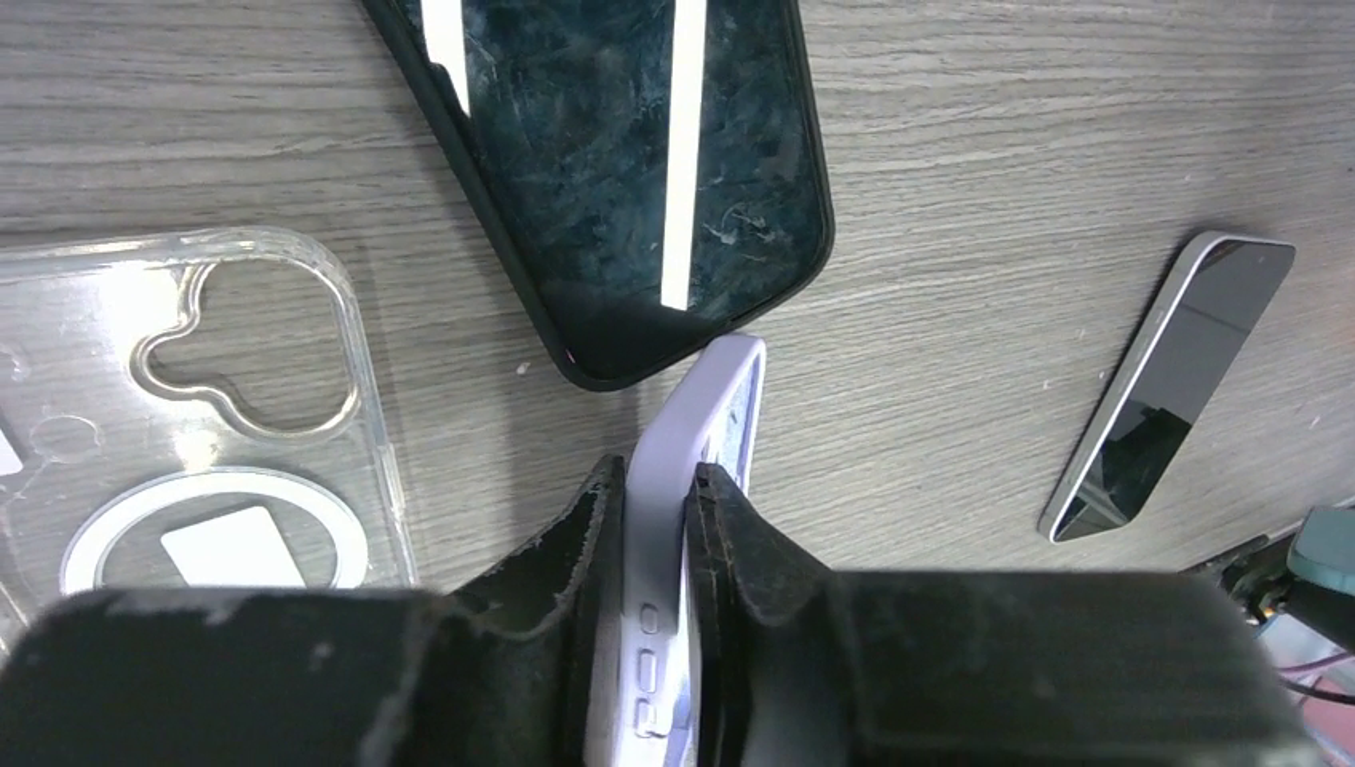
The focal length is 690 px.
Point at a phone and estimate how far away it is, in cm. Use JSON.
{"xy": [1229, 270], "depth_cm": 26.5}
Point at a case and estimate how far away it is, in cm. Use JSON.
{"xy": [147, 472], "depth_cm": 13.4}
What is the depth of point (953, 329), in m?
0.224
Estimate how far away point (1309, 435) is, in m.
0.418
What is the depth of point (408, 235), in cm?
13.7
